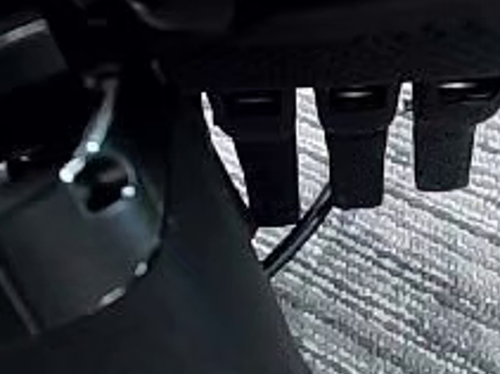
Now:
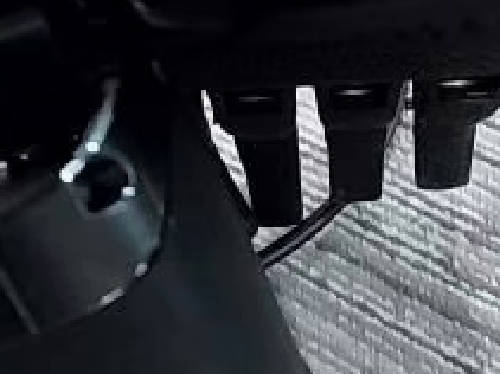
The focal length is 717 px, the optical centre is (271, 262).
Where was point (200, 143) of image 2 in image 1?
on the gripper
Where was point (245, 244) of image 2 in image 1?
on the gripper
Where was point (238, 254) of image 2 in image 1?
on the gripper
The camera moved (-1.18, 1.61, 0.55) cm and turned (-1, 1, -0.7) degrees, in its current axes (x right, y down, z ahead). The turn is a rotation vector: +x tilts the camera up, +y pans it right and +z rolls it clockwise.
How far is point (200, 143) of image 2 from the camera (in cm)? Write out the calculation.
Match in image 1: it moves with the camera, so can't triangulate
Estimated depth ≈ 7.6 cm
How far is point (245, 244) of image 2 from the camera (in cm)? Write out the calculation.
Match in image 1: it moves with the camera, so can't triangulate
Estimated depth ≈ 8.1 cm
